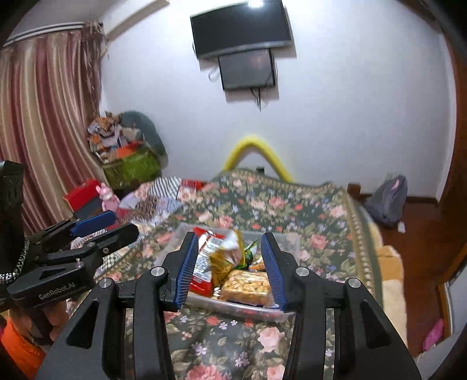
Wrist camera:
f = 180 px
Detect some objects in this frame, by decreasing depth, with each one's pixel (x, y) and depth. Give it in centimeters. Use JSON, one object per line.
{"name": "green bag", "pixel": [143, 166], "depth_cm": 157.7}
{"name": "yellow foam tube", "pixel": [252, 141], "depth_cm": 139.5}
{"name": "red box", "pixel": [81, 195], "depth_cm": 86.3}
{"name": "clear plastic bin", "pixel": [289, 243], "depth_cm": 32.6}
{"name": "green snack bag", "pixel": [250, 251], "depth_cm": 32.4}
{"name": "red snack bag", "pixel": [201, 283], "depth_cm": 25.6}

